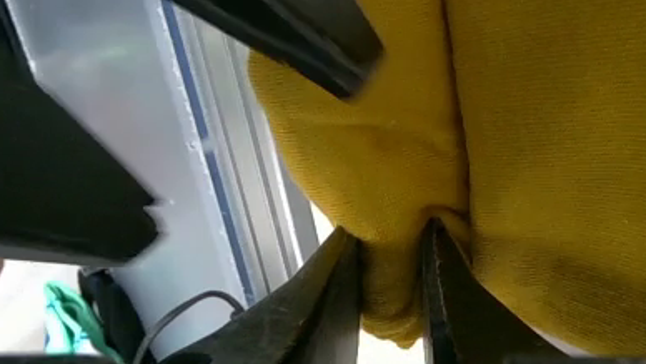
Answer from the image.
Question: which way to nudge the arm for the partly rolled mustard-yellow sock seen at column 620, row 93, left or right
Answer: Right

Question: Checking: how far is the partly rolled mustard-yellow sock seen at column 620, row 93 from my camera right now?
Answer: 10.2 cm

